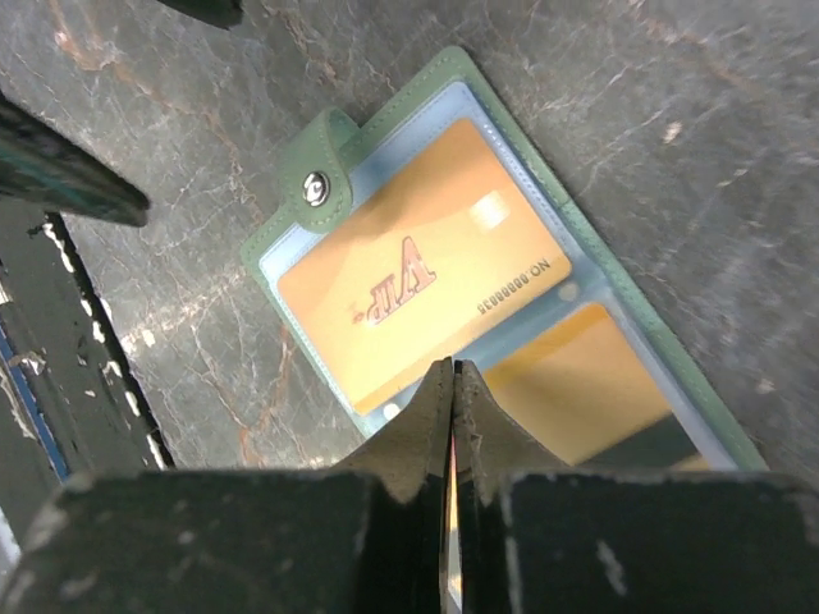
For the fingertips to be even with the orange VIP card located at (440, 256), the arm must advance 3.4 cm.
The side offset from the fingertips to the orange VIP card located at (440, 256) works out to 0.4 cm to the left.
